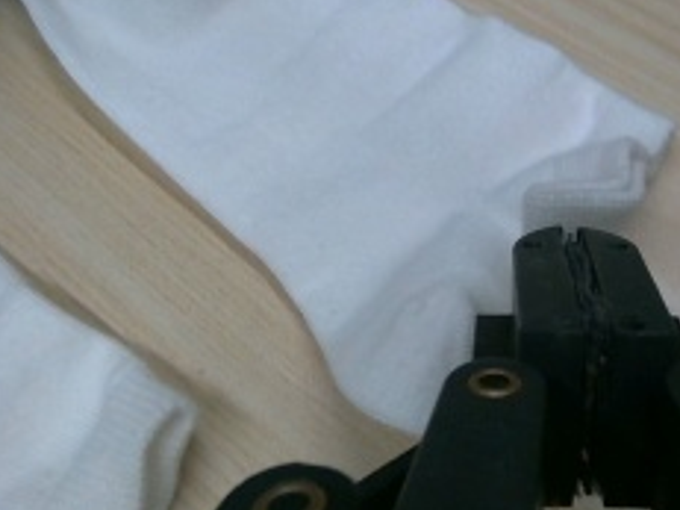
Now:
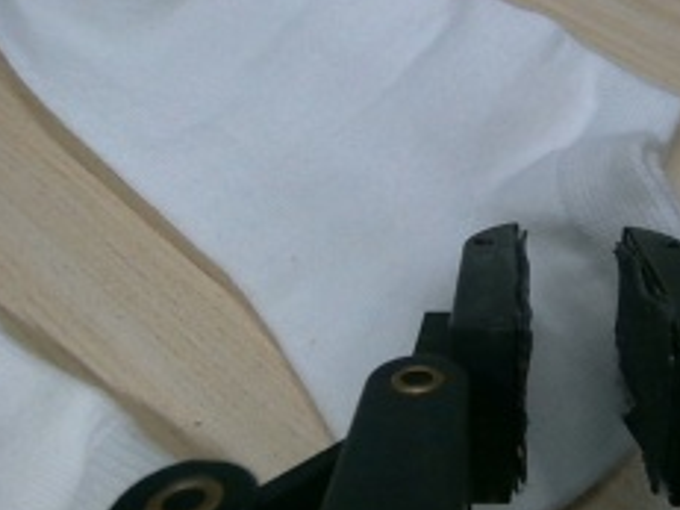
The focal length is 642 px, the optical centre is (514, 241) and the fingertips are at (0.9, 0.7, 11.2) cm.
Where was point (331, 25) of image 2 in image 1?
[353, 36]
